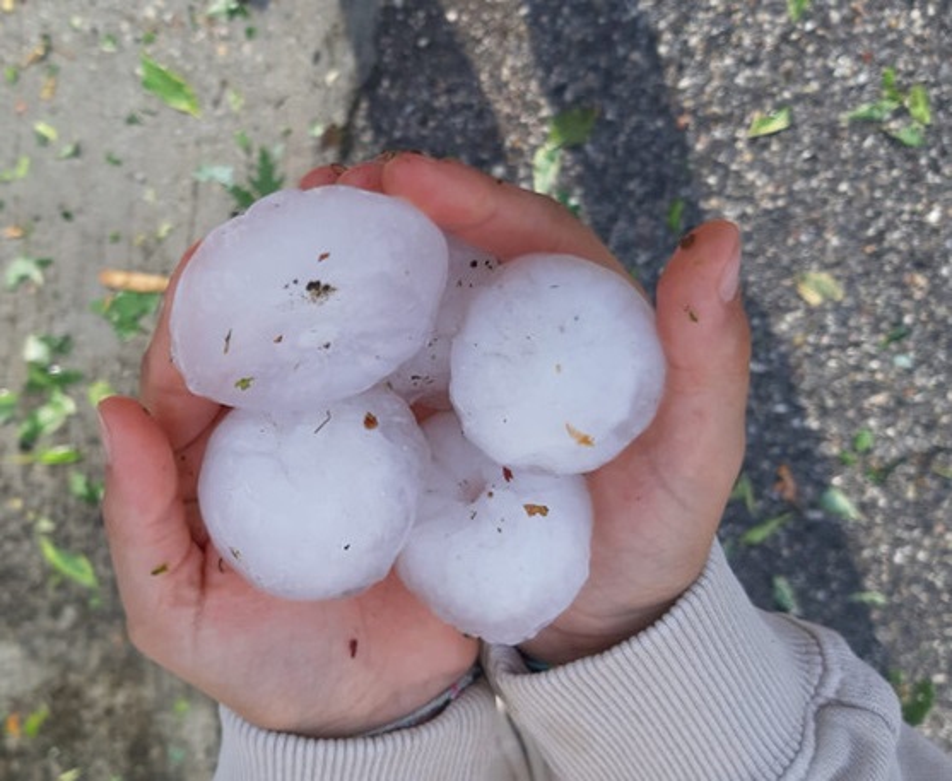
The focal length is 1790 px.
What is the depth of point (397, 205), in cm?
43.2
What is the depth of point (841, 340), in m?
0.63
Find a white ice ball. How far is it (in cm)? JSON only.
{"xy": [308, 299], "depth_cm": 42.3}
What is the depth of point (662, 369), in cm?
43.3
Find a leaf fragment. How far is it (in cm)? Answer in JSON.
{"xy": [168, 88], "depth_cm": 65.5}
